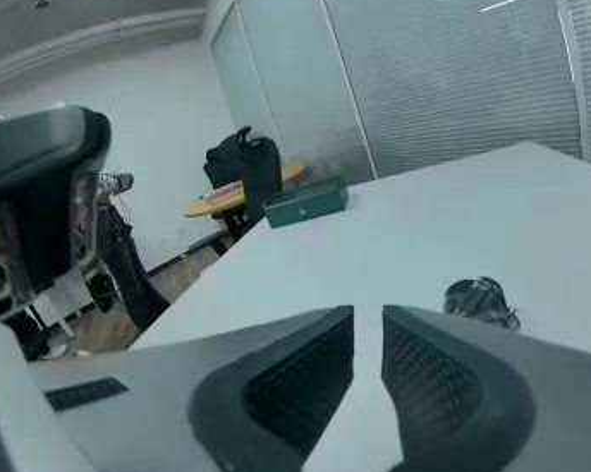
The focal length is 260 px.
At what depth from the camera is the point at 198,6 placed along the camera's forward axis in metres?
2.25

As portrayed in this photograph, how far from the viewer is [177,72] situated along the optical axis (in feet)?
8.21

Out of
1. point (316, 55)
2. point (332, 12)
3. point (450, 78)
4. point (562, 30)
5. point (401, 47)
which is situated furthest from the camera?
point (316, 55)

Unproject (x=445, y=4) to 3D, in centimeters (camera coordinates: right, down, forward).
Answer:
(50.5, -83.1, 58.6)

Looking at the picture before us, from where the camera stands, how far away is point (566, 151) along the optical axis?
532mm

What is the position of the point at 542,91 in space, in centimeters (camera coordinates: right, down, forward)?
(78.4, -43.7, 50.2)

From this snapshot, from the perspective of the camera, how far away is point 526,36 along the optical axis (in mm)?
440

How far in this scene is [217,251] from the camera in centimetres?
146.4

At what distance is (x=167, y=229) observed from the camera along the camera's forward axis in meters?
2.90

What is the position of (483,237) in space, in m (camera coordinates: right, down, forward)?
(0.305, 0.017, 0.362)

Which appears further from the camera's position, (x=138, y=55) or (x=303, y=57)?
(x=138, y=55)

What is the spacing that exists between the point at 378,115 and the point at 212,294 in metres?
1.09

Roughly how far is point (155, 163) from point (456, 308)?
10.147 feet

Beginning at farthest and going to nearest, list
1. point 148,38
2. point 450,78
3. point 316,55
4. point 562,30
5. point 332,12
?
1. point 148,38
2. point 316,55
3. point 332,12
4. point 450,78
5. point 562,30

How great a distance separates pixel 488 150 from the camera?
2.569 ft

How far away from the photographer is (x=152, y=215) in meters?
2.80

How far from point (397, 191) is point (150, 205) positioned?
2.79 metres

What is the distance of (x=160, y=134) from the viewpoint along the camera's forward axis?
263.8 centimetres

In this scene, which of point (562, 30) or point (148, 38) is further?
point (148, 38)

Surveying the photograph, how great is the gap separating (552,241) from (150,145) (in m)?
3.20

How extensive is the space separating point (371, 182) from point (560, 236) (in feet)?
2.04

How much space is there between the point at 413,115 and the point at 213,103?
8.014ft

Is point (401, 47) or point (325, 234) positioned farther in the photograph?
point (401, 47)
